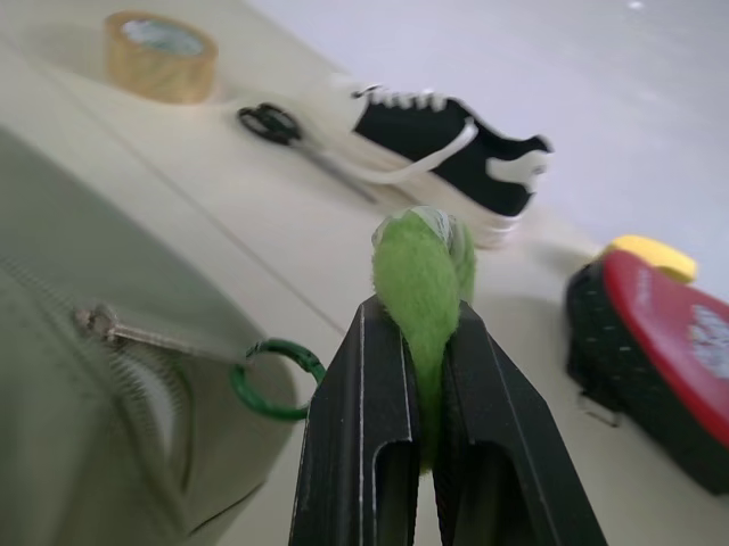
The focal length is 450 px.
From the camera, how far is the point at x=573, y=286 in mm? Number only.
397
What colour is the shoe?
The shoe is black and white.
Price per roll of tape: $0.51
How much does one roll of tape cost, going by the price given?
One roll of tape costs $0.51.
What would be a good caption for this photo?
A gripper holds a fuzzy green item above a pale table scattered with everyday objects.
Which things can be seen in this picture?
There is a roll of tape, a pair of scissors, a sneaker, a red and black case, something yellow behind it, a grey-green bag with a zipper and a green ring, and a fuzzy green item in a black gripper.
